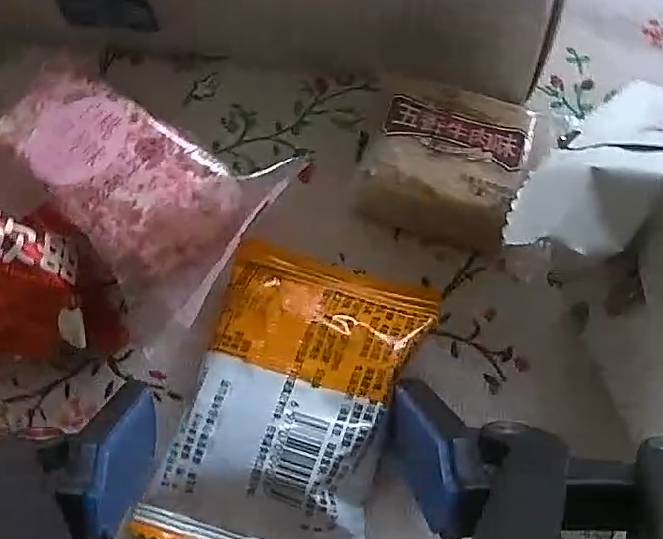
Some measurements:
- Quick one: depth of the spot at pixel (481, 243), in inches? A rough figure will do.
- 7 in
- Is it the spot at pixel (33, 363) or the spot at pixel (152, 495) that's closer to the camera?
- the spot at pixel (152, 495)
- Estimate the camera's range to the spot at pixel (142, 140). Use inches. A rough figure will do.
- 7 in
- How far does the spot at pixel (40, 336) lie from the point of view of this shot, in inches? A rough figure will do.
- 7 in
- Could you work out the distance between the spot at pixel (40, 336) and the spot at pixel (481, 243), in inches? A rough figure will do.
- 4 in
- Tell me how far into the scene the spot at pixel (616, 220) sits, measured from the camera. Use inches. A rough figure will do.
- 6 in
- How far from the camera would you say the spot at pixel (30, 476) is, in inches? A rough figure will do.
- 3 in
